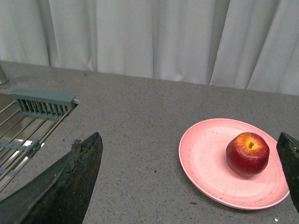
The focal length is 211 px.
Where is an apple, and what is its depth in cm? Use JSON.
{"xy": [247, 153], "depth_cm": 37.6}
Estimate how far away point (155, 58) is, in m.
0.719
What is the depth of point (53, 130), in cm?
53.3
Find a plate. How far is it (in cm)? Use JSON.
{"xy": [205, 161], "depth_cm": 43.9}
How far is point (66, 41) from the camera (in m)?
0.713
